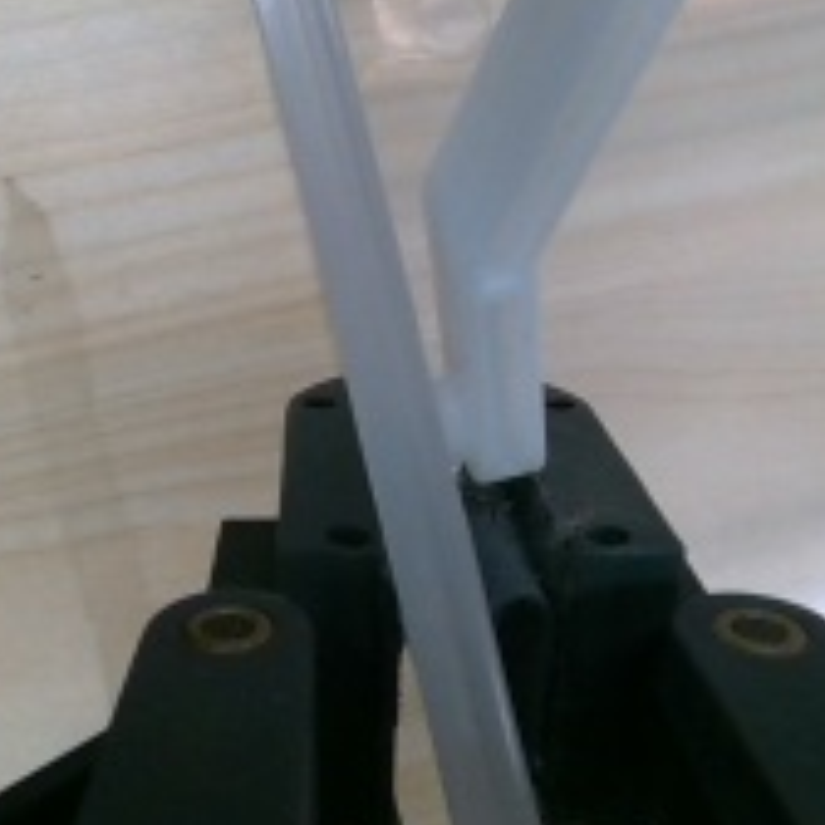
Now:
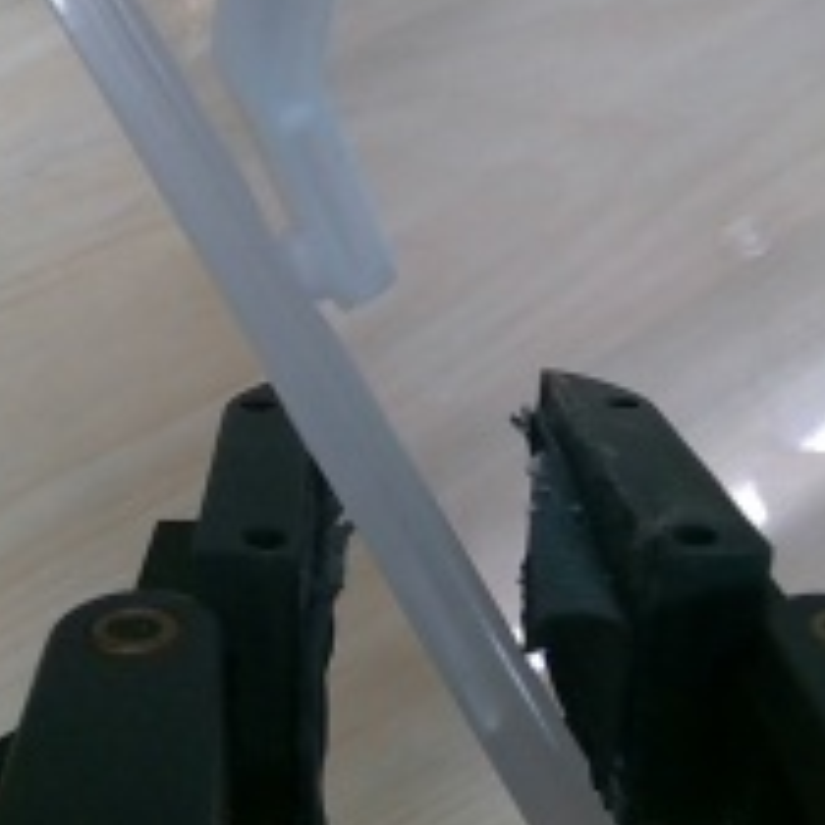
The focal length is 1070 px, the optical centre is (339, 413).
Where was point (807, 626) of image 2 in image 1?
on the gripper
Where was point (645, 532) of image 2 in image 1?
on the gripper
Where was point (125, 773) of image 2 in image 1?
on the gripper
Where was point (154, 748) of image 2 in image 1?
on the gripper
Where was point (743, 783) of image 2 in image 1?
on the gripper
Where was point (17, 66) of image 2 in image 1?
out of view
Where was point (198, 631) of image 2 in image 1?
on the gripper
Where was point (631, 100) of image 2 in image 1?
out of view
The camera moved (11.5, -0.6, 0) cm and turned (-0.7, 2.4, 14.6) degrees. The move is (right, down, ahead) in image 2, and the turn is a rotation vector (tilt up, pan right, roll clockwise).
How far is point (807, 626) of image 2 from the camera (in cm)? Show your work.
Match in image 1: it moves with the camera, so can't triangulate
Estimated depth ≈ 7.4 cm
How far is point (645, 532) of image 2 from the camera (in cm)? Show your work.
Match in image 1: it moves with the camera, so can't triangulate
Estimated depth ≈ 8.0 cm
